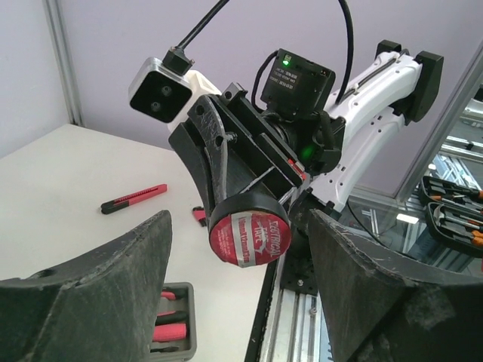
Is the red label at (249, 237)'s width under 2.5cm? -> no
